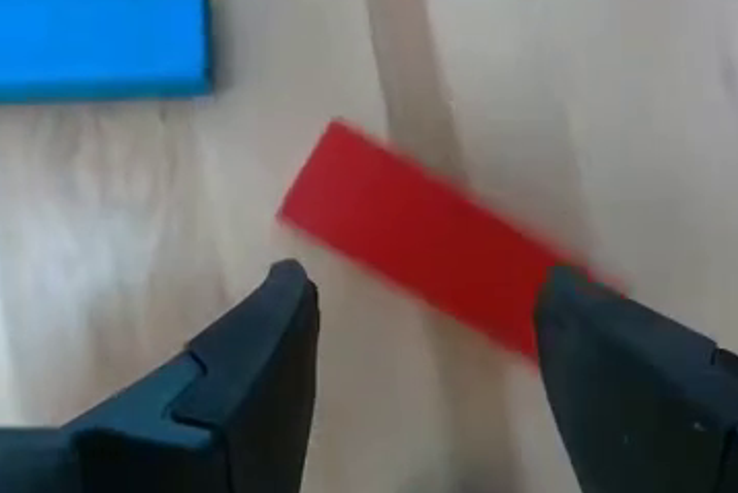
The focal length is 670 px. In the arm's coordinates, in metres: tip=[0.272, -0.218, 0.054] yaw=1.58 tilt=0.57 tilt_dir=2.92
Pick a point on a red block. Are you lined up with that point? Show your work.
Red block: pixel (423, 240)
Spot straight below the gripper: (380, 304)
Offset right in the image ≈ 0.009 m
Offset up in the image ≈ 0.014 m
Image right, in the arm's axes = (cos(yaw), sin(yaw)) = (cos(1.58), sin(1.58)) = (-0.009, 1.000)
Image up, in the arm's axes = (-sin(yaw), cos(yaw)) = (-1.000, -0.009)
Move = offset right × image right + offset up × image up = 0.009 × (-0.009, 1.000) + 0.014 × (-1.000, -0.009) = (-0.014, 0.009) m
Goal = tip + move = (0.272, -0.218) + (-0.014, 0.009) = (0.258, -0.209) m
Length of the move = √((-0.014)² + 0.009²) = 0.017 m
Lined up (within 0.02 m)? 0.017 < 0.02, so yes
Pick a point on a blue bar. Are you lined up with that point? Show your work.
Blue bar: pixel (13, 34)
Spot straight below the gripper: (380, 304)
Offset right in the image ≈ -0.078 m
Offset up in the image ≈ 0.052 m
Image right, in the arm's axes = (cos(yaw), sin(yaw)) = (cos(1.58), sin(1.58)) = (-0.009, 1.000)
Image up, in the arm's axes = (-sin(yaw), cos(yaw)) = (-1.000, -0.009)
Move = offset right × image right + offset up × image up = -0.078 × (-0.009, 1.000) + 0.052 × (-1.000, -0.009) = (-0.051, -0.078) m
Goal = tip + move = (0.272, -0.218) + (-0.051, -0.078) = (0.221, -0.296) m
Length of the move = √((-0.051)² + (-0.078)²) = 0.093 m
Lined up (within 0.02 m)? 0.093 ≥ 0.02, so no
